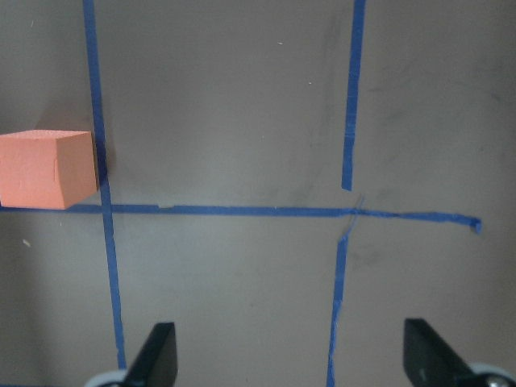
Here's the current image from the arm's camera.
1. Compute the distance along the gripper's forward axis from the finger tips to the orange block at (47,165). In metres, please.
The orange block at (47,165): 0.161 metres.
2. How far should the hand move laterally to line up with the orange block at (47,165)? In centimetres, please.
From here, 19.3 centimetres to the left.
